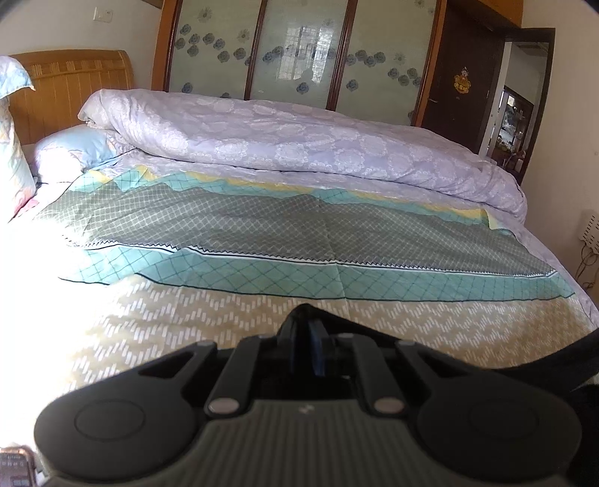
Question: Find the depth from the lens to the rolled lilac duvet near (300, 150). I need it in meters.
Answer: 0.919 m

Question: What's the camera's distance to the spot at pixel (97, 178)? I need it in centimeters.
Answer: 57.2 cm

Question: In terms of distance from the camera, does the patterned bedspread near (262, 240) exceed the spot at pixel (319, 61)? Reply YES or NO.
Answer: NO

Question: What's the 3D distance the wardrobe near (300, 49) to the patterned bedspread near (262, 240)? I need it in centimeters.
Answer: 202.6 cm

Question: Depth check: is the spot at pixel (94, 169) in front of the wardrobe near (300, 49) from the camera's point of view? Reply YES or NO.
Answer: YES

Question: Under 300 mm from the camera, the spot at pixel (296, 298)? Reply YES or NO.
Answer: NO

